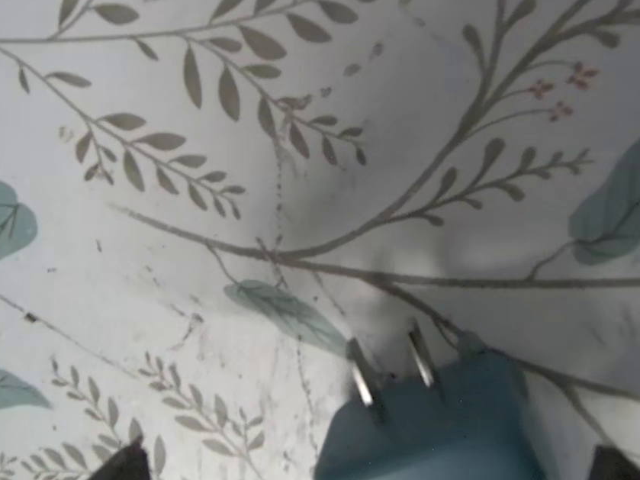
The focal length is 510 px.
Q: What's the distance from my viewpoint to the spot at x=322, y=215?
A: Around 11.5 cm
Q: Can you see whether the spot at x=596, y=230 or the spot at x=123, y=117 is farther from the camera?
A: The spot at x=123, y=117
Q: what is distance of the spot at x=33, y=91 to the camera
A: Around 12.6 cm
Q: Has the spot at x=301, y=293 got more than 27 cm of space between it and the camera?
A: No
Q: What's the camera's distance to the spot at x=320, y=56?
A: Around 10.7 cm
Q: From the camera, how far is the spot at x=186, y=20?
A: Around 11.3 cm
